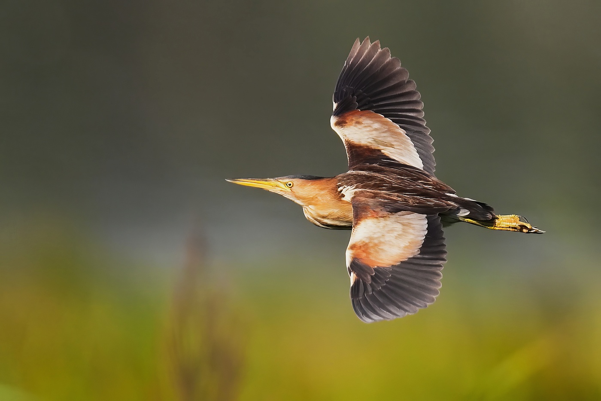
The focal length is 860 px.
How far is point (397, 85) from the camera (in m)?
1.267
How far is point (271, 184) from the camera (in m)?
1.189
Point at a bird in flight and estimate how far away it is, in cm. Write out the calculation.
Position in the image: (386, 191)
Edge pixels: (355, 41), (410, 313)
Apparent size = sqrt((410 - 355)^2 + (313 - 41)^2) = 278 px
True size: about 36.0 cm
Depth = focal length * true size / apparent size = 860 * 36.0 / 278 = 111.4 cm
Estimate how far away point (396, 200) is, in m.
1.063
